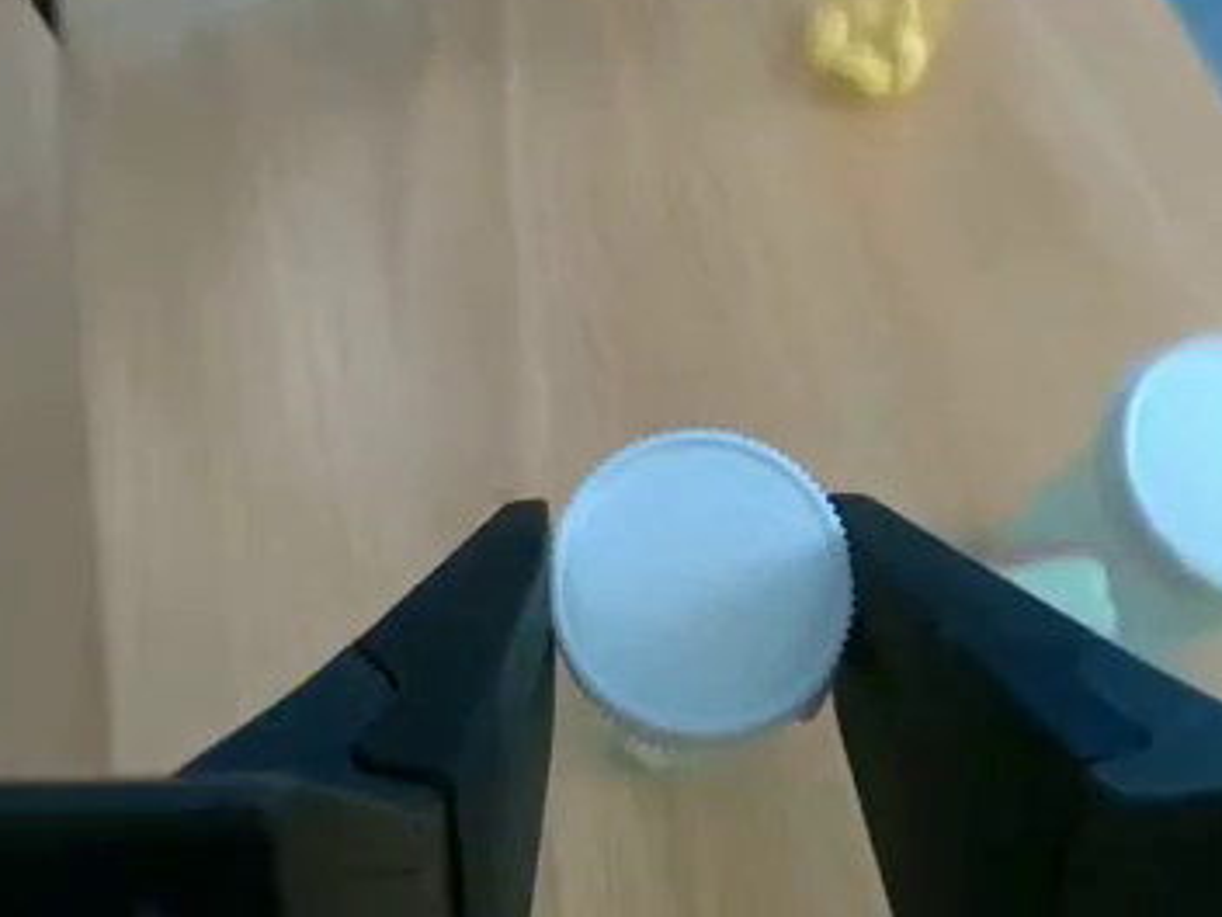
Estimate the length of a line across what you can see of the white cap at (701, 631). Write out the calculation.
Actual size ≈ 2.6 cm
Opposite edges: (701, 432), (701, 741)
Size in pixels = 741 − 432 = 309 px
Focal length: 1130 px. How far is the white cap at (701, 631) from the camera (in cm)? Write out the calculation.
Depth = focal length × actual size / size in pixels = 1130 × 2.6 / 309 = 9.5 cm
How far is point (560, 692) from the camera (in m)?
0.154
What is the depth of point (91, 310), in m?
0.176
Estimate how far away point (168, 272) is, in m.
0.178
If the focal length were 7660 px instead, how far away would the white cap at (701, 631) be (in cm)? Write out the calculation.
Depth = focal length × actual size / size in pixels = 7660 × 2.6 / 309 = 64.5 cm
